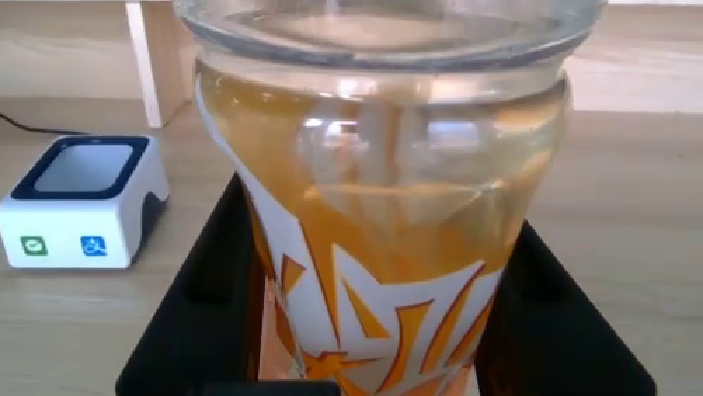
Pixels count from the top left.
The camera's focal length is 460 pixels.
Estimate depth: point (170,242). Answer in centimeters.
33.3 cm
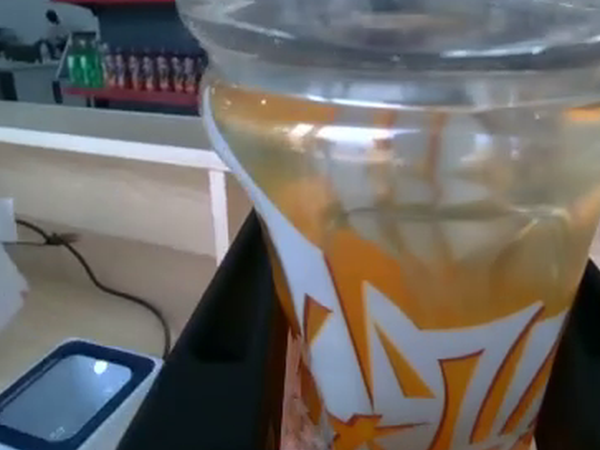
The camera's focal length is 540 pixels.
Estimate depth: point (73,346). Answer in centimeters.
37.8 cm
